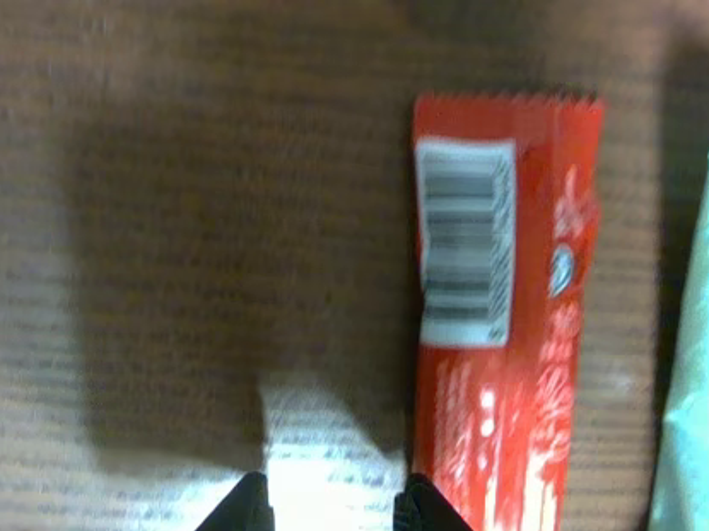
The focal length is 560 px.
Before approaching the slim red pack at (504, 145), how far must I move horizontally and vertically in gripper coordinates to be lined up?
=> 0.029m to the right; 0.057m up
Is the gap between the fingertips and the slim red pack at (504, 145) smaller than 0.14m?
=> Yes
